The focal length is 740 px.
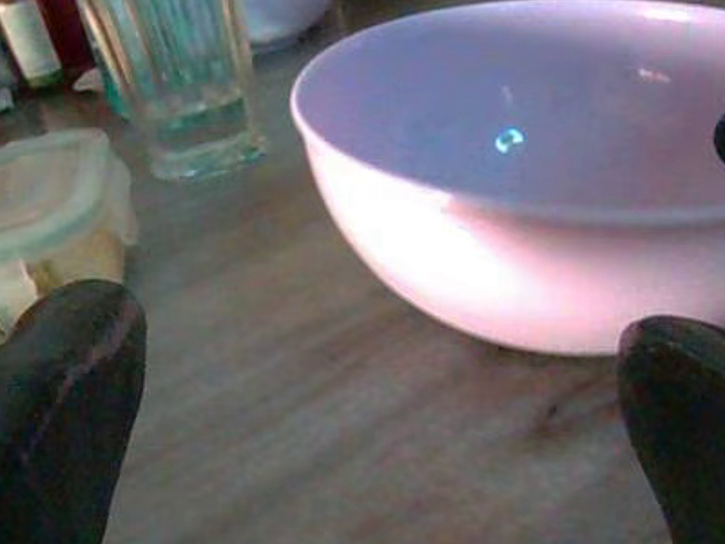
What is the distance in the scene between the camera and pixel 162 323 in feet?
0.751

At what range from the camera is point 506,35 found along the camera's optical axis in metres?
0.236

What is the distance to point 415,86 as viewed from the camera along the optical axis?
0.752 ft

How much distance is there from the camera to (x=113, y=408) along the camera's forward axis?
84 mm

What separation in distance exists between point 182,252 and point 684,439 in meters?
0.211

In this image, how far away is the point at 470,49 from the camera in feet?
0.771

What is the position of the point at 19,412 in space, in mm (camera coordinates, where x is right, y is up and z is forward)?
(-31, -13, 65)

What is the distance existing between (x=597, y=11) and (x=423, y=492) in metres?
0.159

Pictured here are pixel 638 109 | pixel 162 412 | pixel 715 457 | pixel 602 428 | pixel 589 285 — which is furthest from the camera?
pixel 638 109

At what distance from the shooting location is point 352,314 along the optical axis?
0.215 metres

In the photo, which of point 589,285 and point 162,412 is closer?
point 589,285

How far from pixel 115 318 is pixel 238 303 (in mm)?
145

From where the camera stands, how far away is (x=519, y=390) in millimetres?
176

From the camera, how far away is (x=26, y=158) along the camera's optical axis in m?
0.260

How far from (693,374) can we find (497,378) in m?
0.097

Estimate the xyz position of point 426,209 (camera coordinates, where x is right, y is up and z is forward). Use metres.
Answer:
(0.012, 0.012, 0.137)

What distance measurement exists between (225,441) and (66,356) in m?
0.110

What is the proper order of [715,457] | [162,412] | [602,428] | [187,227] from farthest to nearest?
[187,227]
[162,412]
[602,428]
[715,457]

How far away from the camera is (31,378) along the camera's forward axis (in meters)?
0.069

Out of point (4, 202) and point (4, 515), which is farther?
point (4, 202)

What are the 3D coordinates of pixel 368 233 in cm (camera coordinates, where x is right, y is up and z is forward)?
(0.1, 0.8, 15.4)

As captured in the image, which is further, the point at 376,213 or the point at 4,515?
the point at 376,213

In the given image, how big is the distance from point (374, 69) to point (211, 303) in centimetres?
8.9
